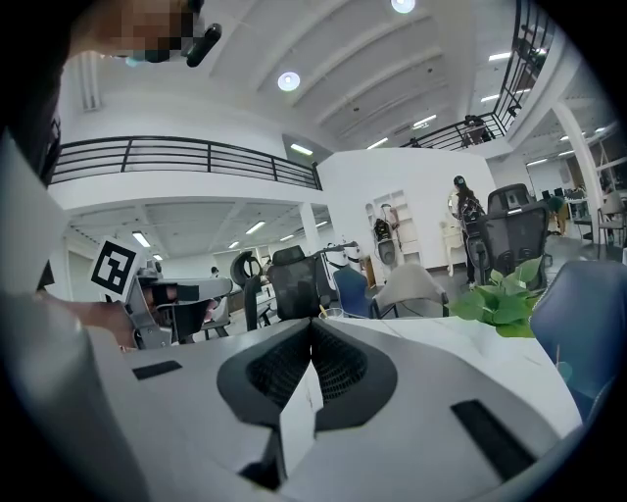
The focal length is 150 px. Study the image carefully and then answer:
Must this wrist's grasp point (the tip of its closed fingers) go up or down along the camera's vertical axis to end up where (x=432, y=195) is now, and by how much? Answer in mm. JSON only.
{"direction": "up", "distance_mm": 1061}

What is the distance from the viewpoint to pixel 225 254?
612.7 centimetres

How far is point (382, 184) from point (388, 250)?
151.4 cm

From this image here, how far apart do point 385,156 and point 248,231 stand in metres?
4.286

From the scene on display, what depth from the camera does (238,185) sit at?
2.339 m

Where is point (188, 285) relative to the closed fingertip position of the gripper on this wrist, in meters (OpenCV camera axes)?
(-0.155, -0.004, 0.047)

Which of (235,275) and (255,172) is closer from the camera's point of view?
(235,275)

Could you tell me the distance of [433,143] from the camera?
10.307 feet

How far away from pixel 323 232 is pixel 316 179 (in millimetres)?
2422

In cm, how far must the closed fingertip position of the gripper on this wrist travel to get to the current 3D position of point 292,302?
137.1

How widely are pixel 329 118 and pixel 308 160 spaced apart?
184.9 centimetres

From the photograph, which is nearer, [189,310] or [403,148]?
[189,310]

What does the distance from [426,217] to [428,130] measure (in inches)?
208.00

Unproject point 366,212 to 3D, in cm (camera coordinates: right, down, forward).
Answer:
(116.9, -79.3, 315.9)

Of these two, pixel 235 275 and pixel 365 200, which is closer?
pixel 235 275

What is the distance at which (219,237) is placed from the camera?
4613 mm

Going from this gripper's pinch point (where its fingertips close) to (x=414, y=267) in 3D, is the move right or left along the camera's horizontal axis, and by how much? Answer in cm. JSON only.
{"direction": "right", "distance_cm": 75.1}

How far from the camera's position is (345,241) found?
3393 millimetres

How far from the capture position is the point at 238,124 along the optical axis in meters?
2.674

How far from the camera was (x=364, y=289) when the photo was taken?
153.0cm

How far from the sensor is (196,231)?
349.0 cm

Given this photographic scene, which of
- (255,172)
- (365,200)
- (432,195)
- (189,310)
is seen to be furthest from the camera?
(365,200)

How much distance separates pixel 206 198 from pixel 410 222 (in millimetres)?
3725

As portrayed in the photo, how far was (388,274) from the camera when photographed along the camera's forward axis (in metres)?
2.446

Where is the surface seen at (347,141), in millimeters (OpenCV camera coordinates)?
(1476, -4792, 5776)

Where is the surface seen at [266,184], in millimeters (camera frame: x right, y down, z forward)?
(-952, -1258, 2753)

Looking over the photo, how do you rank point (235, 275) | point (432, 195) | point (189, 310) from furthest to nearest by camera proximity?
point (432, 195) → point (235, 275) → point (189, 310)
